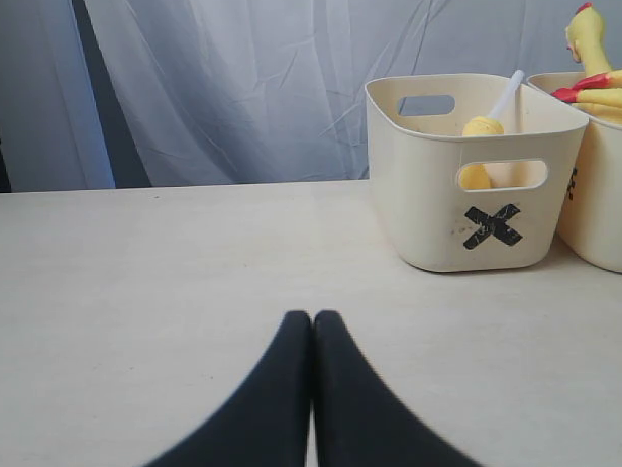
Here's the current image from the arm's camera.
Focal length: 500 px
- How far is the surface at <258, 434> from me, looking through this camera, in m? Use a full sentence.
- From where the picture was taken, the surface at <258, 434> is about 0.069 m away.
- Do you think the surface at <475, 85> or the surface at <103, 424> is closer to the camera? Use a full sentence.
- Of the surface at <475, 85> and the surface at <103, 424>, the one in front from the camera's view is the surface at <103, 424>.
- I'm checking: the surface at <309, 90> further than 0.5 m from the camera?
- Yep
- The surface at <3, 363> — depth, in m? Use a full sentence.
- The distance between the camera and the surface at <3, 363> comes out to 0.405 m.
- how far away is the surface at <87, 441> from the camera in this shot
Use m. Use a full sentence.
- From the viewpoint of this photo, the surface at <87, 441> is 0.339 m away.
- Work out how far the surface at <103, 424> is from the surface at <54, 455>. Use m. Use a full sentence.
- The Euclidean distance from the surface at <103, 424> to the surface at <54, 455> measures 0.034 m.
- I want to know how far the surface at <54, 455> is from the camera. Use m. Use a full sentence.
- The scene depth at the surface at <54, 455> is 0.331 m.
- What's the as-the-crow-flies distance from the surface at <258, 434> to the surface at <475, 85>, in m? Use a full sentence.
- The distance of the surface at <258, 434> from the surface at <475, 85> is about 0.633 m.
